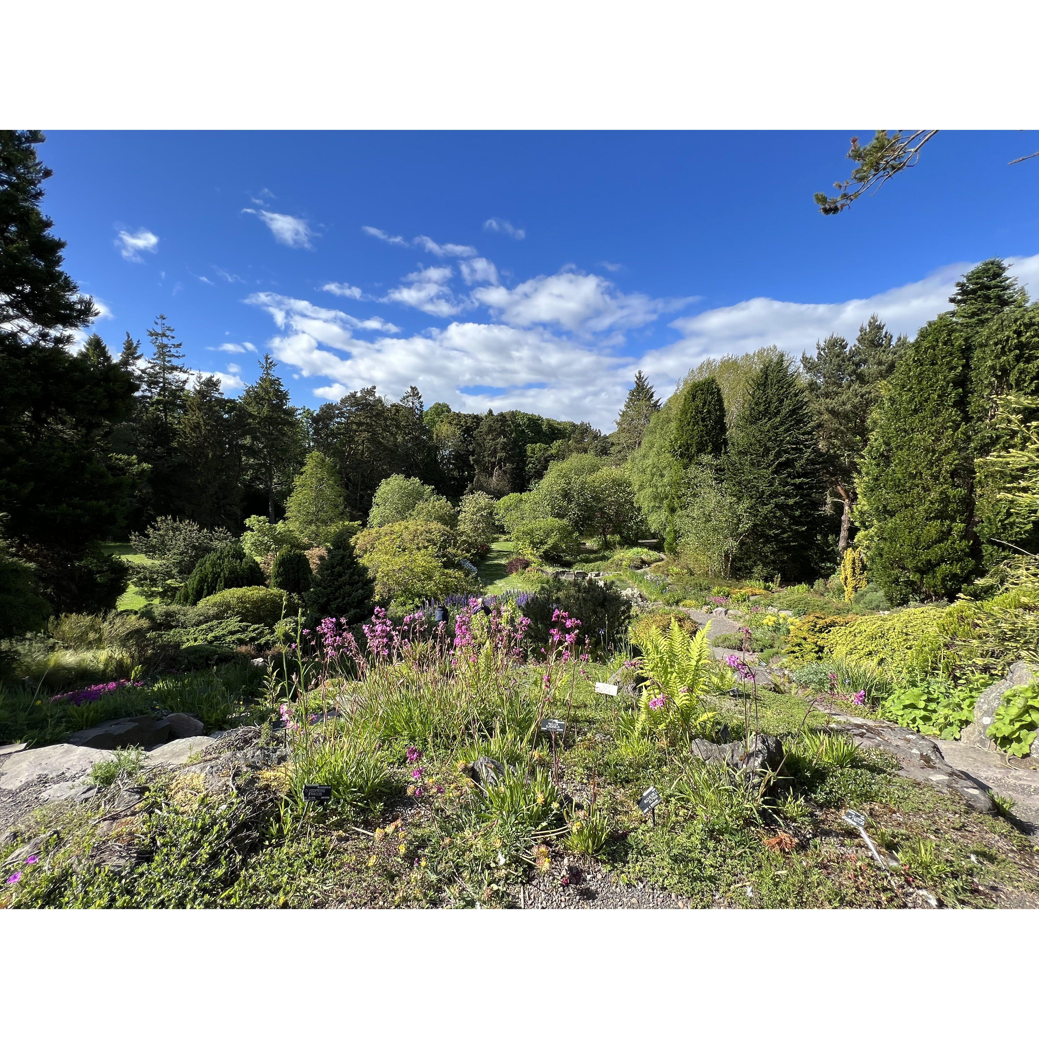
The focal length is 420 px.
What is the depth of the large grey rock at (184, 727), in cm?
312.5
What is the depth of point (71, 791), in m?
2.059
